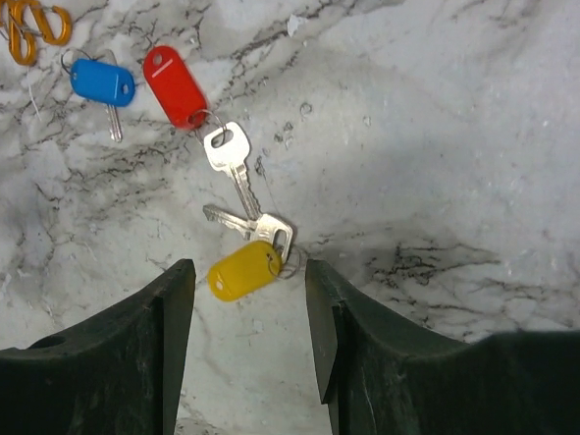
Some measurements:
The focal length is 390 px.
Put a dot at the midpoint of the glossy blue-tagged key near [99, 81] and the yellow-tagged key near [251, 268]: is the glossy blue-tagged key near [99, 81] to the dot's left or right?
left

Would sliding the yellow-tagged key near [251, 268] a little leftward in the image bring it nearer to the glossy blue-tagged key near [99, 81]?
yes

